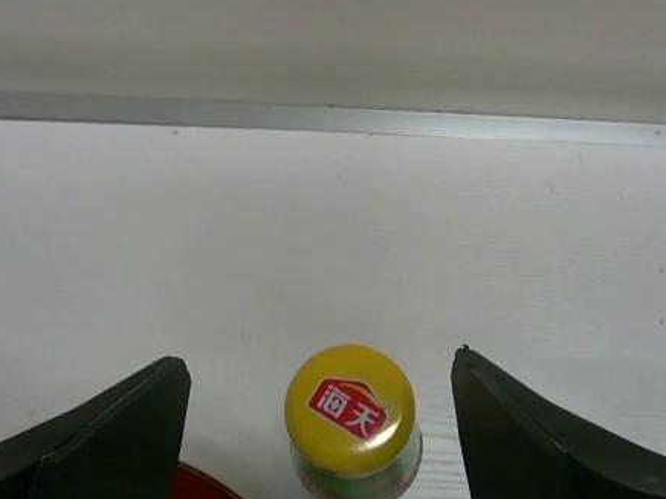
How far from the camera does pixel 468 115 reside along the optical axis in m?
0.419

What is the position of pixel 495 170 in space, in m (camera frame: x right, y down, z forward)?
(0.105, -0.051, 0.391)

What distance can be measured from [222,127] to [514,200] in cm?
20.0

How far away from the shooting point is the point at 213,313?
359 mm

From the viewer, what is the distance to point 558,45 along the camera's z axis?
14.08 inches

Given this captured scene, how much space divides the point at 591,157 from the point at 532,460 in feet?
1.137

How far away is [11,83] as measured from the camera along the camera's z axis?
0.452m

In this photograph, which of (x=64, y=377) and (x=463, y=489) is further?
(x=64, y=377)

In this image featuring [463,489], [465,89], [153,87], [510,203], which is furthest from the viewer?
[153,87]

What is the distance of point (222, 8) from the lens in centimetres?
36.3

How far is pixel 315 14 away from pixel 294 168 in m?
0.094

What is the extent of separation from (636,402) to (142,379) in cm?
29.4

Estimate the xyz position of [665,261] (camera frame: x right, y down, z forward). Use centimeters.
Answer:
(20.0, 0.7, 35.9)

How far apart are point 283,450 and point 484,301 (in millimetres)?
145

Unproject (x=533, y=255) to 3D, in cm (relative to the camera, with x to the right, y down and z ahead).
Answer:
(12.2, 0.4, 36.4)

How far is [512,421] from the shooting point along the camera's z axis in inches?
3.77

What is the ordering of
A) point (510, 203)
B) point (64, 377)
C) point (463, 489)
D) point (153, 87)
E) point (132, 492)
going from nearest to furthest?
point (132, 492) → point (463, 489) → point (64, 377) → point (510, 203) → point (153, 87)

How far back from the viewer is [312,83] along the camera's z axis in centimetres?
42.0

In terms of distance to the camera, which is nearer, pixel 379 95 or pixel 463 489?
pixel 463 489

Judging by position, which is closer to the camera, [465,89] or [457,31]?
[457,31]

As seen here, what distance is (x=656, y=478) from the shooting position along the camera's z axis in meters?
0.069

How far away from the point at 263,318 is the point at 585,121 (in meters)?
0.255

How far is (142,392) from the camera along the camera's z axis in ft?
0.378
